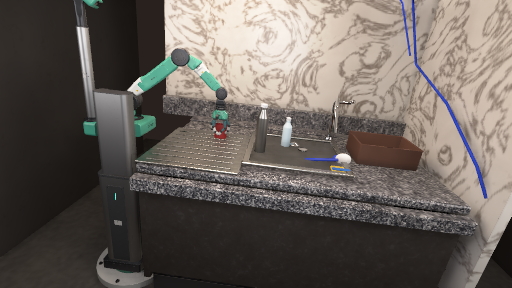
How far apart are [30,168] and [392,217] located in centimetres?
239.9

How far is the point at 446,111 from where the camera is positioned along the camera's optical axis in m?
1.62

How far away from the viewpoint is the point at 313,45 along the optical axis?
202.1cm

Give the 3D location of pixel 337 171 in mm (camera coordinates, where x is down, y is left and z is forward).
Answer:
(149, -440, 1415)

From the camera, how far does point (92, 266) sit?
178.3 cm

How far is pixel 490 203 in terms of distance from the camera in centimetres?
123.2

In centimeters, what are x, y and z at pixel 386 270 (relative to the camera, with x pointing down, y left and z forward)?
(66.0, -68.1, 136.6)

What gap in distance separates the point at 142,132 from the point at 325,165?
1.06 metres

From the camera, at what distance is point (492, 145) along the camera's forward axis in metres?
1.26

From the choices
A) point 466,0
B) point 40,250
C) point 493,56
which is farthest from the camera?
point 40,250

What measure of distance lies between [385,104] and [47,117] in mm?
2656

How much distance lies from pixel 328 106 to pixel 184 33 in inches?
51.18

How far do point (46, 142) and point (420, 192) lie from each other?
8.420 feet

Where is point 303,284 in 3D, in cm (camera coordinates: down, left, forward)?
(77.6, -26.2, 144.7)

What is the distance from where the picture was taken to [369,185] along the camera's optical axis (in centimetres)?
133.4

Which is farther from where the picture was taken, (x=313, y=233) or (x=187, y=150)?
(x=187, y=150)

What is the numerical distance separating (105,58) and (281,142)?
2.05 m

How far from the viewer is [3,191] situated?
68.60 inches

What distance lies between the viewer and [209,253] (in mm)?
1433

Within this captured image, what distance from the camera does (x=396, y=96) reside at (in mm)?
2093

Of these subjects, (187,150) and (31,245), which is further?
(31,245)

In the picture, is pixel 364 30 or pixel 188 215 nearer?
pixel 188 215

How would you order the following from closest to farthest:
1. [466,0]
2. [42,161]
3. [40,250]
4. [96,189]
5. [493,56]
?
1. [493,56]
2. [466,0]
3. [40,250]
4. [42,161]
5. [96,189]
